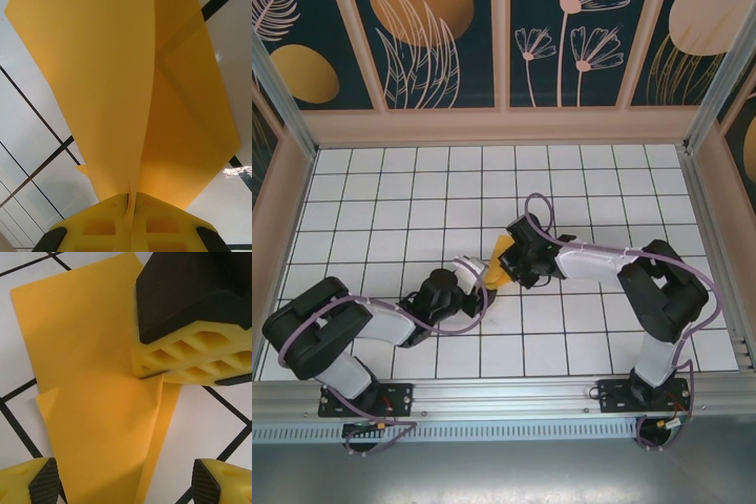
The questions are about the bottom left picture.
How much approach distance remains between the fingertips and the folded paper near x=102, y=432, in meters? About 0.043 meters along the axis.
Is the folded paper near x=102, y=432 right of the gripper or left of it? Left!
